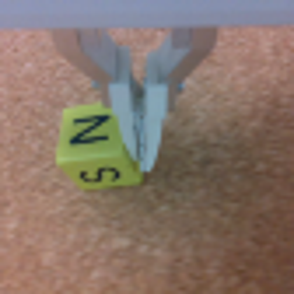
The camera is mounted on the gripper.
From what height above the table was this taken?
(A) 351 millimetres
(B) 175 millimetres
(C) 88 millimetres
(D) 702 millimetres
(B) 175 millimetres
